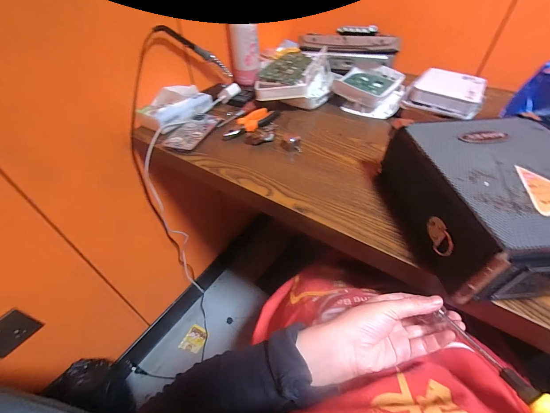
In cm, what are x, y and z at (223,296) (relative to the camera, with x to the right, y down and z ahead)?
(-20.5, 35.9, 102.4)

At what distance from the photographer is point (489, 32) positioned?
0.64 m

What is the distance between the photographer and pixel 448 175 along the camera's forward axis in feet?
0.95

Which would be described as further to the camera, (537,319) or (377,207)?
(377,207)

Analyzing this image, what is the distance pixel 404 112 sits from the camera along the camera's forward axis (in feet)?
1.84

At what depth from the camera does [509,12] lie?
594 millimetres

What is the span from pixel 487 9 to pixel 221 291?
1177 millimetres

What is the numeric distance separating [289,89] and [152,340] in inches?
37.19

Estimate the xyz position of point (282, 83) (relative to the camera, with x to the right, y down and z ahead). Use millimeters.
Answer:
(16, -274, 568)

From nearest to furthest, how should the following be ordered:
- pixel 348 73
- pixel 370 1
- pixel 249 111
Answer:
pixel 249 111 < pixel 348 73 < pixel 370 1

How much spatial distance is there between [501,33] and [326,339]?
83.8cm

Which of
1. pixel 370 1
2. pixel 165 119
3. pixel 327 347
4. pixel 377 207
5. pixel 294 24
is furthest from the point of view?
pixel 294 24

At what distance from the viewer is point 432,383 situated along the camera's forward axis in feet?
0.72

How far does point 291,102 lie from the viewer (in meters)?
0.61

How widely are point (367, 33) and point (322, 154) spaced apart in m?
0.42

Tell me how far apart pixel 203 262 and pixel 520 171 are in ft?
3.05

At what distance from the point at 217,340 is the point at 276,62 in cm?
92.0

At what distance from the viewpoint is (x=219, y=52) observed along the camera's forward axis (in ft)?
2.26

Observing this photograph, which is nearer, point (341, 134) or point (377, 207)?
point (377, 207)

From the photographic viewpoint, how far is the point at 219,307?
1001 millimetres

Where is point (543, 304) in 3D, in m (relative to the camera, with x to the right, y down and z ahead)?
(0.294, 0.107, 0.279)

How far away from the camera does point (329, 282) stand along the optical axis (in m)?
0.48

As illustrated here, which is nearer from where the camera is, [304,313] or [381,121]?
[304,313]
